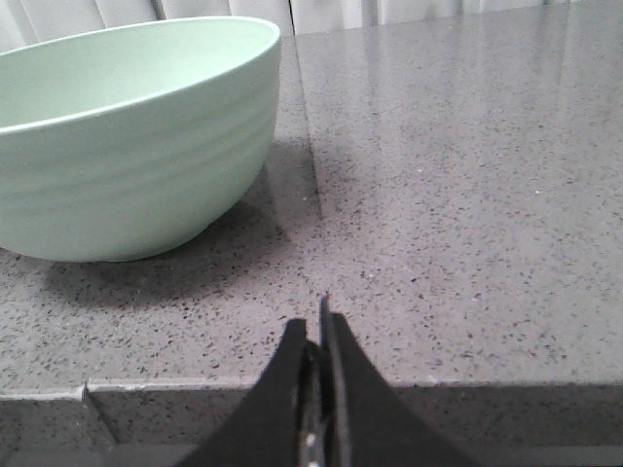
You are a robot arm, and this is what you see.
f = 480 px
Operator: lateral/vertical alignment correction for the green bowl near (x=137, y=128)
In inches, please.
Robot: Left: 2.6 in, up: 1.6 in
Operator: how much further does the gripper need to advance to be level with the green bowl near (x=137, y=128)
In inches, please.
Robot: 3.2 in
